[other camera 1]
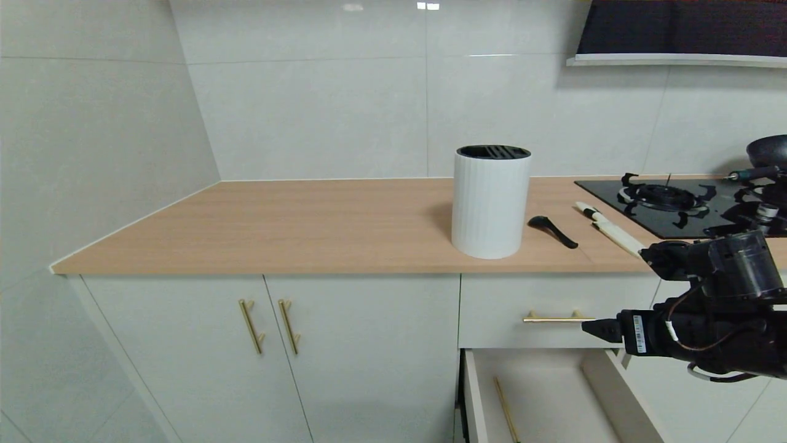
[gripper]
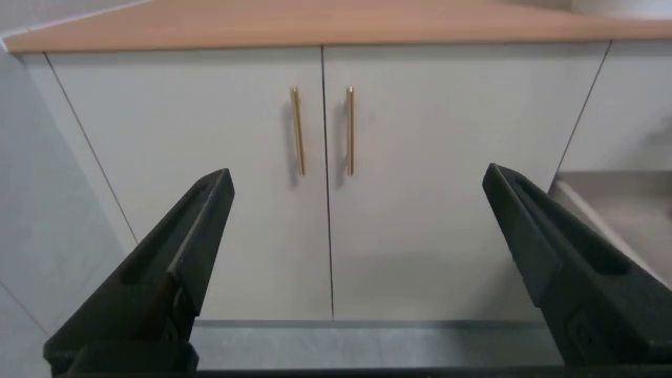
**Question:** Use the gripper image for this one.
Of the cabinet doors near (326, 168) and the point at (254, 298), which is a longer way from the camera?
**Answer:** The point at (254, 298), I'd say.

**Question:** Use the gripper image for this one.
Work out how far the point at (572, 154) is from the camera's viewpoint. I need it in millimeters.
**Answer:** Looks like 544 millimetres.

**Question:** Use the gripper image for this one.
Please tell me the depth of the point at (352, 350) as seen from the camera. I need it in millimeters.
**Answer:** Approximately 855 millimetres.

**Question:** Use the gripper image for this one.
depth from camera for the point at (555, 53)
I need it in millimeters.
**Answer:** Maybe 450 millimetres.

